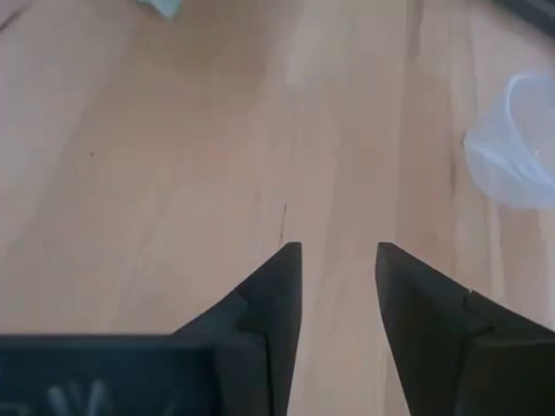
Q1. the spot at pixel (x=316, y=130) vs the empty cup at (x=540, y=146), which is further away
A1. That would be the empty cup at (x=540, y=146).

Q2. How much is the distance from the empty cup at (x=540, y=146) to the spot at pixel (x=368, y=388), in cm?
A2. That's roughly 25.8 centimetres.

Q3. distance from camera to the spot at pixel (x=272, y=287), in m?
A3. The depth is 0.077 metres.

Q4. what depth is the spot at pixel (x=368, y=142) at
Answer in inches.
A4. Somewhere near 10.5 inches.

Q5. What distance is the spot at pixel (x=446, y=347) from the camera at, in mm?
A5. Around 61 millimetres.

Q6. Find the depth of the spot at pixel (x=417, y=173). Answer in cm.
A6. The camera is 27.4 centimetres from the spot at pixel (x=417, y=173).

